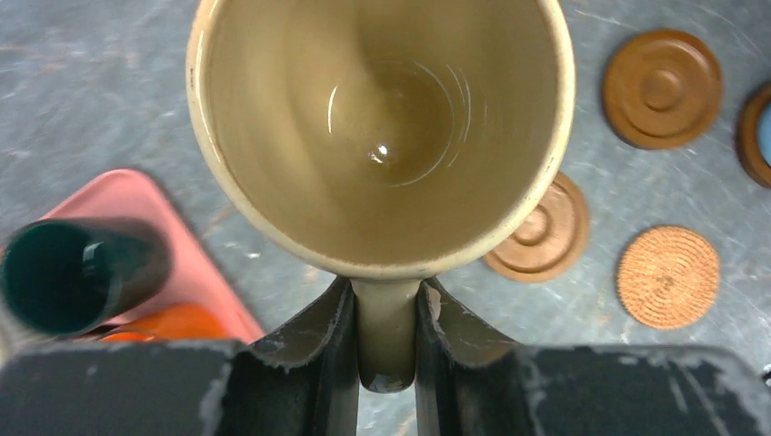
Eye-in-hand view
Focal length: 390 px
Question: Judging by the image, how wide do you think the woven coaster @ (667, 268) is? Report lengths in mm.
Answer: 99 mm

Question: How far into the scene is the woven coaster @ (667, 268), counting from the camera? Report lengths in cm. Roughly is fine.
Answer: 37 cm

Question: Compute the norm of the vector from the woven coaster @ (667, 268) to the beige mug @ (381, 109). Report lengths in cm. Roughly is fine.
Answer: 36 cm

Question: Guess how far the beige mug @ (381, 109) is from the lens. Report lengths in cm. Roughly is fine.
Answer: 14 cm

